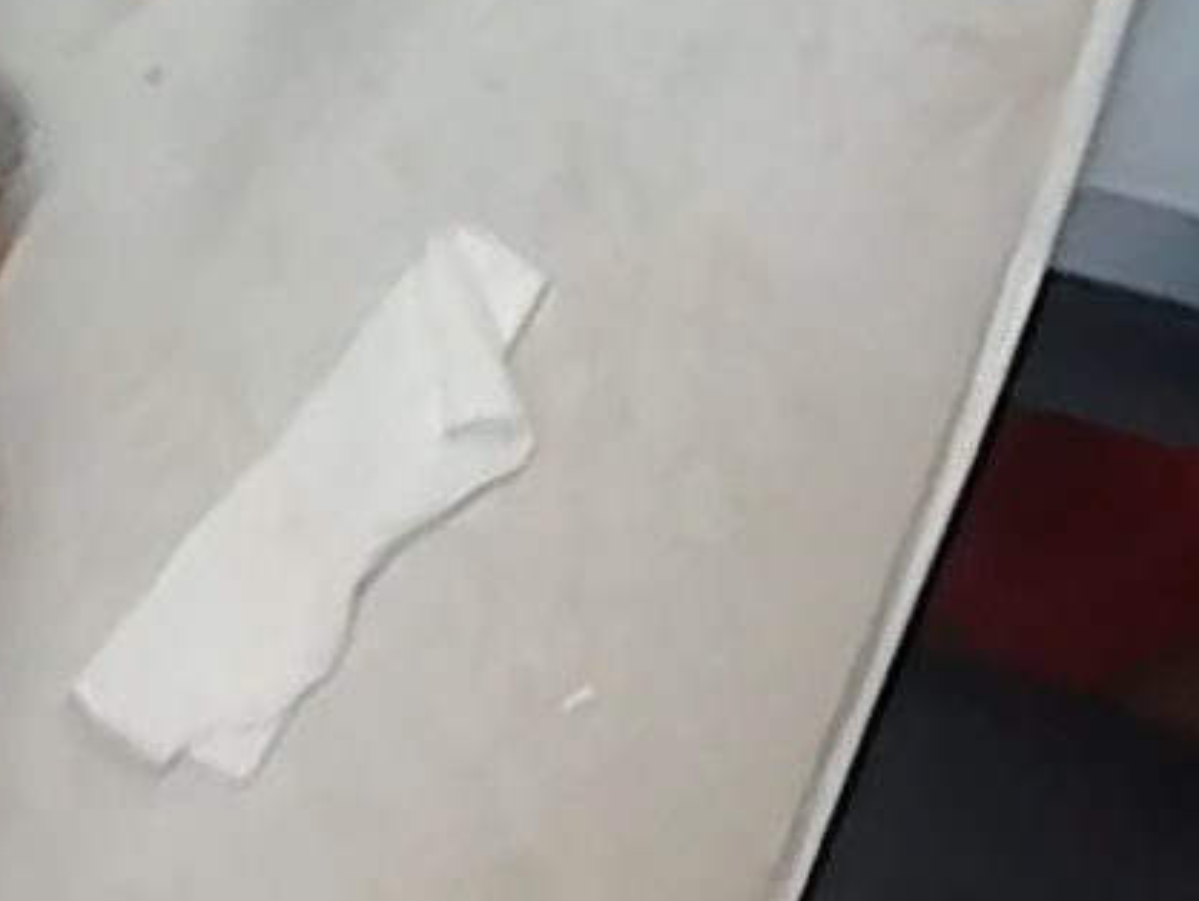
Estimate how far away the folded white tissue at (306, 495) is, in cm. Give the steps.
Endpoints: (540, 272), (138, 757)
Real size ≈ 9.6 cm
Size in the image = √((540 - 138)² + (757 - 272)²) = 630 px
Focal length ≈ 2160 px
Distance from the camera = focal length × real size / size in the image = 2160 × 9.6 / 630 = 32.9 cm
